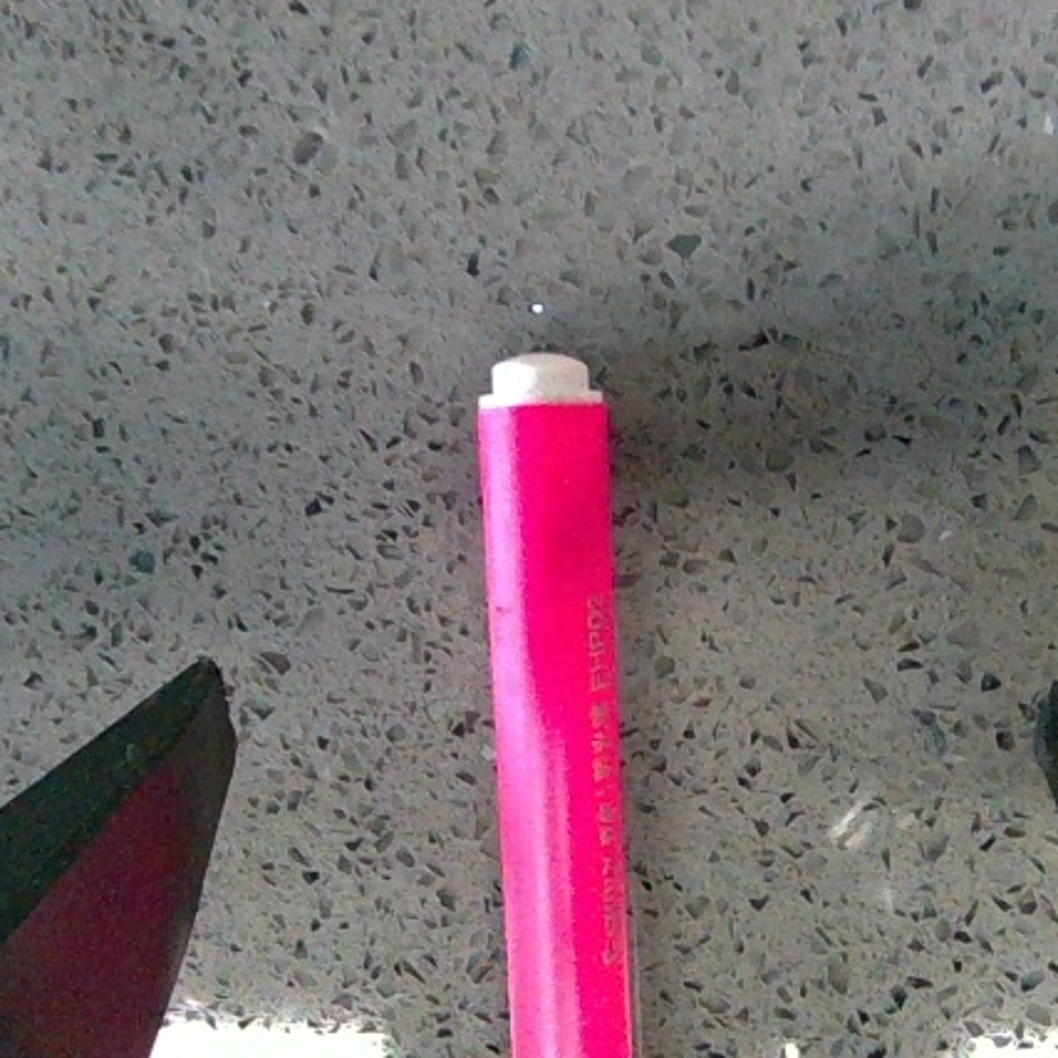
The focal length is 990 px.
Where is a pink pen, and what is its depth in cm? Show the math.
Pixel: (543, 415)
Edges: (495, 710), (619, 704)
Apparent span = √((619 − 495)² + (710 − 704)²) = 124 px
Real span ≈ 1.5 cm
Depth = focal length × real span / apparent span = 990 × 1.5 / 124 = 12.0 cm
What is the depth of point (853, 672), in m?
0.121
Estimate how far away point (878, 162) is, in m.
0.115
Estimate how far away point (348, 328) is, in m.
0.128
